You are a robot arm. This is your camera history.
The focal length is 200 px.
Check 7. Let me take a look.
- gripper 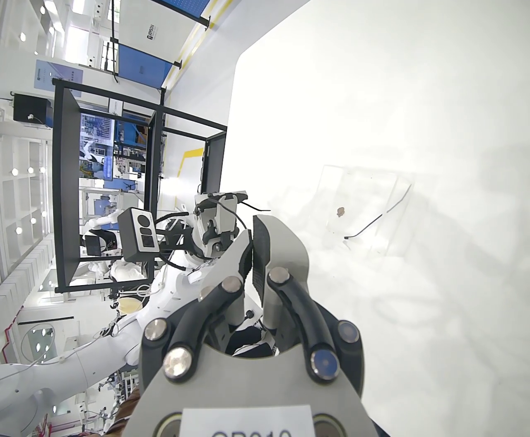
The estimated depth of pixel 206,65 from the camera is 2.15 m.
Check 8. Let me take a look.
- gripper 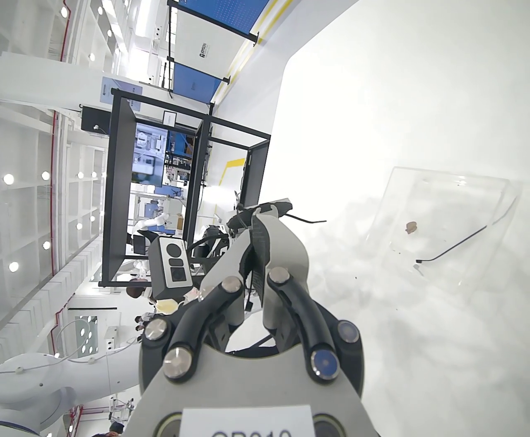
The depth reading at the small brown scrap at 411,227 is 0.22 m.
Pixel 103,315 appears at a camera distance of 3.78 m.
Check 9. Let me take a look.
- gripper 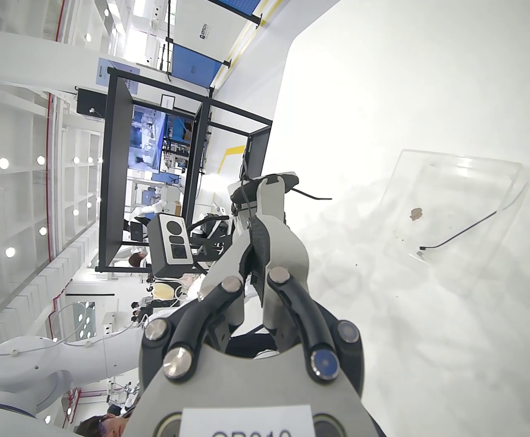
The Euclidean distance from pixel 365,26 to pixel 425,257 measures 0.36 m.
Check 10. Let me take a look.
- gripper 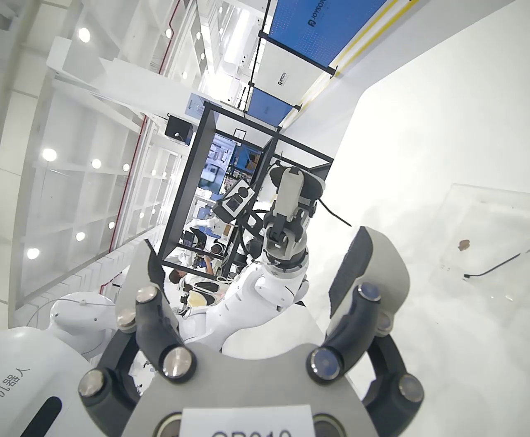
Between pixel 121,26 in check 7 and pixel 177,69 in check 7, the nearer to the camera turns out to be pixel 121,26 in check 7.
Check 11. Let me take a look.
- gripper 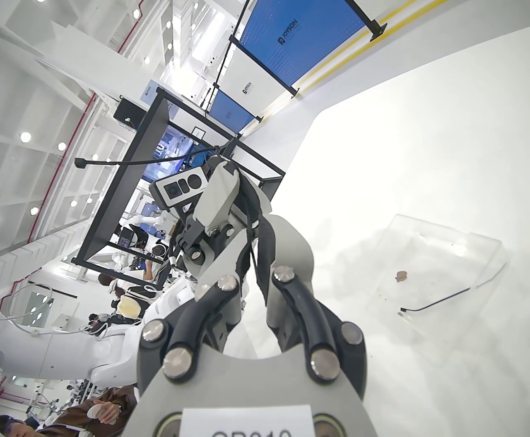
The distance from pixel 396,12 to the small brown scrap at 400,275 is 2.49 m.
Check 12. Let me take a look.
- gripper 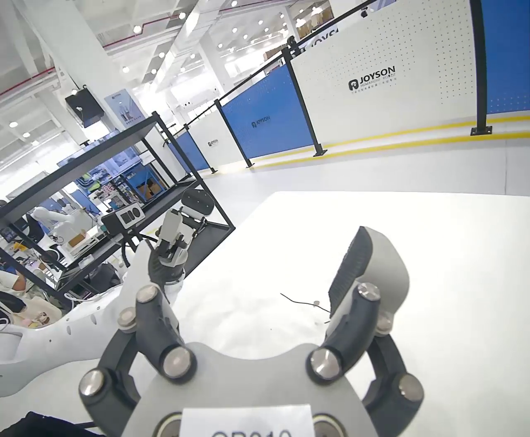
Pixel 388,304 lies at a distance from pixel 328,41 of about 2.41 m.
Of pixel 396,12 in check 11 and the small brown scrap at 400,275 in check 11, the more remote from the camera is pixel 396,12 in check 11.
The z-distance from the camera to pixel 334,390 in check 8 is 0.05 m.
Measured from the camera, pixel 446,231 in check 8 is 0.19 m away.
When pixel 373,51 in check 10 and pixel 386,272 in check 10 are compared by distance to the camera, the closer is pixel 386,272 in check 10.
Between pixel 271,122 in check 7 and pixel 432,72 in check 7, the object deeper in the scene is pixel 271,122 in check 7.
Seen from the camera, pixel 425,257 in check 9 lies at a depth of 0.20 m.
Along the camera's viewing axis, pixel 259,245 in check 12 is 0.58 m out.
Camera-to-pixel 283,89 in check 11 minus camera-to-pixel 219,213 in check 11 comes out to 2.54 m.
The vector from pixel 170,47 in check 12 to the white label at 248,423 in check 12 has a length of 5.98 m.
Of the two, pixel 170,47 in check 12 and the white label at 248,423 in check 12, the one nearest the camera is the white label at 248,423 in check 12.
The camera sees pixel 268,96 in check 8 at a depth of 1.84 m.
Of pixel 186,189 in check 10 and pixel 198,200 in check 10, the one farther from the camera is pixel 198,200 in check 10.
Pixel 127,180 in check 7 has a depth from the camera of 2.79 m.
